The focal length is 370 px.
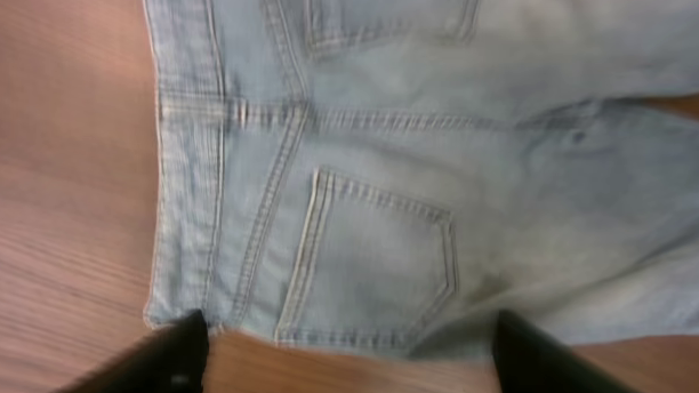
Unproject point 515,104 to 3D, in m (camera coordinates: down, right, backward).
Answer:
(-0.070, 0.126, -0.278)

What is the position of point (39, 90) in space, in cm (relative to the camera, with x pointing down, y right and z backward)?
(-6.4, -18.8, -22.5)

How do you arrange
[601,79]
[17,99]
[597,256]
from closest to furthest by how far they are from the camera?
1. [17,99]
2. [601,79]
3. [597,256]

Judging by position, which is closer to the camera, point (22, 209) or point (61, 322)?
point (22, 209)

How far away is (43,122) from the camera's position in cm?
22.9

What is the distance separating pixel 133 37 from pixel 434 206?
232mm

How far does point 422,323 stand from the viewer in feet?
1.013

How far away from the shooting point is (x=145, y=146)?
242mm

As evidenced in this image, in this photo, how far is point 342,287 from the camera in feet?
0.947

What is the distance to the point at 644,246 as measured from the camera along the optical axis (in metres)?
0.330

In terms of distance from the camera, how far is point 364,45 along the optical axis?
0.822 feet

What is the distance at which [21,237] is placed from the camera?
242mm

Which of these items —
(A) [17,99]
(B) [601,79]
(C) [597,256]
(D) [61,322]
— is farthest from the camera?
(C) [597,256]

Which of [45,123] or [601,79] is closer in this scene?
[45,123]

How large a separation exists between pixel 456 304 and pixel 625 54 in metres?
0.239

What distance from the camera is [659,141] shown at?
30.7 centimetres

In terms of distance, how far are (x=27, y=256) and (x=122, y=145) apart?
99 mm

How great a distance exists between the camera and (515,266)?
0.312m

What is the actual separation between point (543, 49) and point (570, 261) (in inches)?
7.07

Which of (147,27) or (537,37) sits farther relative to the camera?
(537,37)

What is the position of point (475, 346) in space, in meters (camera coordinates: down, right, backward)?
(0.132, 0.111, -0.324)

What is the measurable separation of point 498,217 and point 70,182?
0.308 meters

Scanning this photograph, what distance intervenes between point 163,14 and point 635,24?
0.339m
